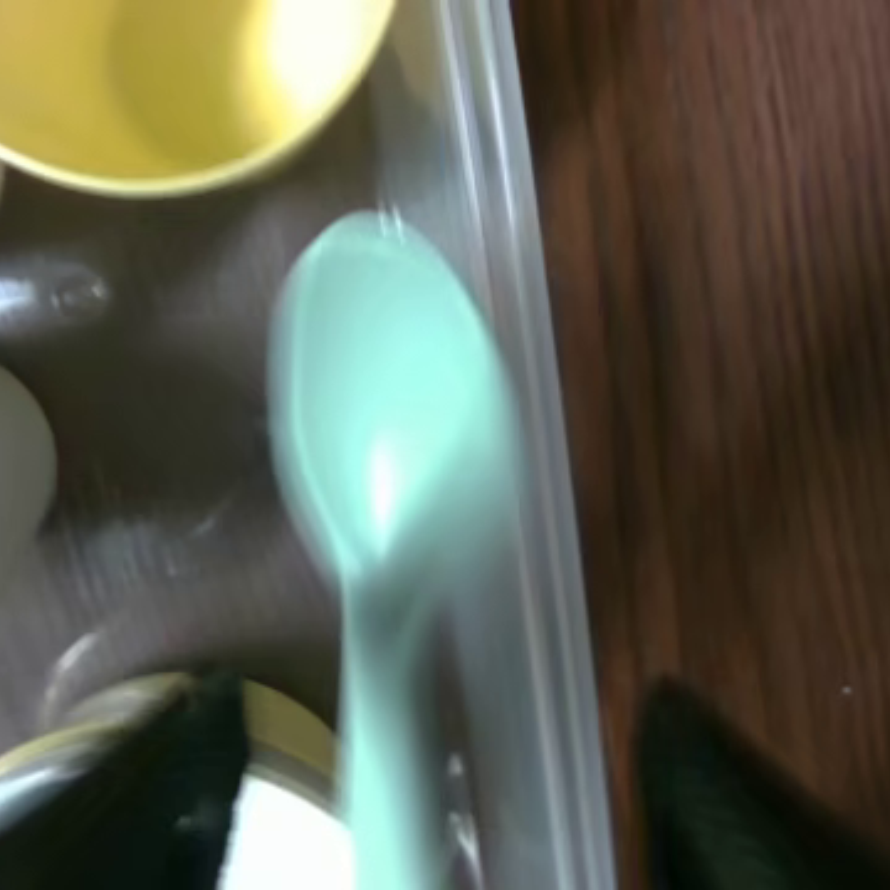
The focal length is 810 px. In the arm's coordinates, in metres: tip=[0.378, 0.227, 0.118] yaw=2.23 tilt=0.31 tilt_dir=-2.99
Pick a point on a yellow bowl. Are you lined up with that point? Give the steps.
Yellow bowl: pixel (139, 97)
Spot straight below the gripper: (364, 494)
Error right in the picture ≈ -0.051 m
Error up in the picture ≈ 0.096 m
Picture right, in the arm's axes = (cos(yaw), sin(yaw)) = (cos(2.23), sin(2.23)) = (-0.612, 0.790)
Picture up, in the arm's axes = (-sin(yaw), cos(yaw)) = (-0.790, -0.612)
Move = error right × picture right + error up × picture up = -0.051 × (-0.612, 0.790) + 0.096 × (-0.790, -0.612) = (-0.045, -0.099) m
Target = tip + move = (0.378, 0.227) + (-0.045, -0.099) = (0.333, 0.128) m
Length of the move = √((-0.045)² + (-0.099)²) = 0.109 m
Lined up (within 0.02 m)? 0.109 ≥ 0.02, so no
